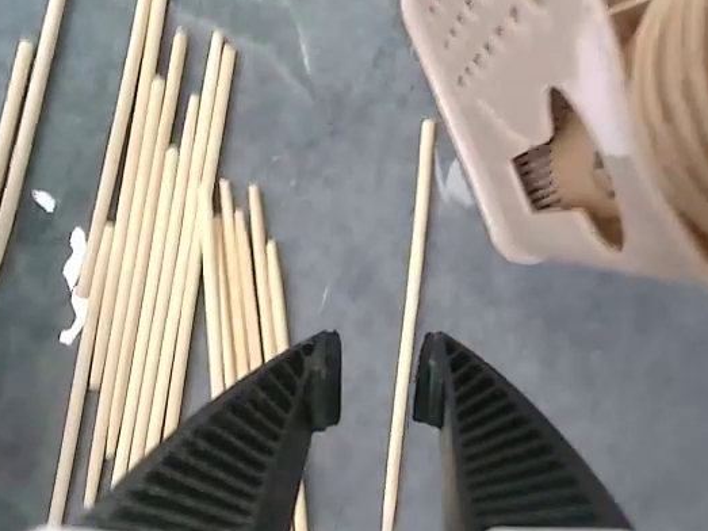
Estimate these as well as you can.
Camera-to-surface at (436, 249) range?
Around 0.283 m
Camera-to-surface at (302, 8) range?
Around 0.278 m
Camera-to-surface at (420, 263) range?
Around 0.282 m
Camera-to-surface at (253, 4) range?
Around 0.277 m
